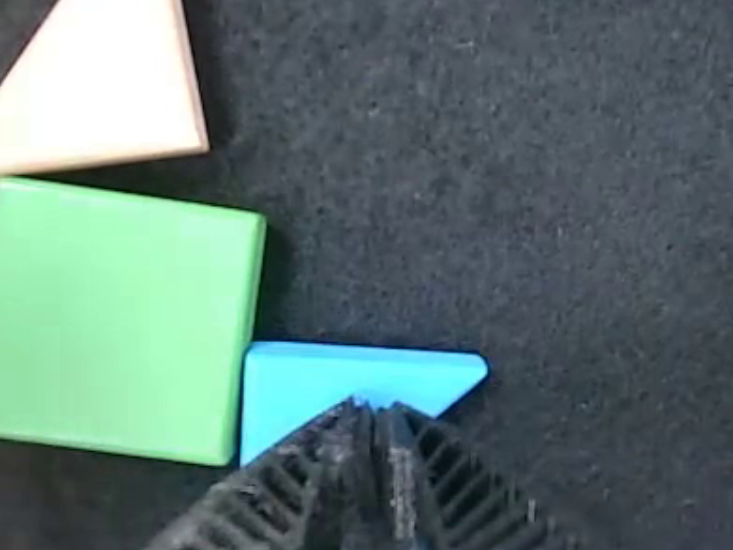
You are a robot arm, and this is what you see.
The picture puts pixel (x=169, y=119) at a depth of 0.12 m.
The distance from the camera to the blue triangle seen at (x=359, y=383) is 0.12 m.
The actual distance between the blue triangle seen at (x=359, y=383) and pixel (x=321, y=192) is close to 0.03 m.
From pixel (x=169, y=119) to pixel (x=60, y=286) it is 0.03 m.
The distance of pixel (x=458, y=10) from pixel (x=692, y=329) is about 0.06 m.
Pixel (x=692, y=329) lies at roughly 0.13 m from the camera.
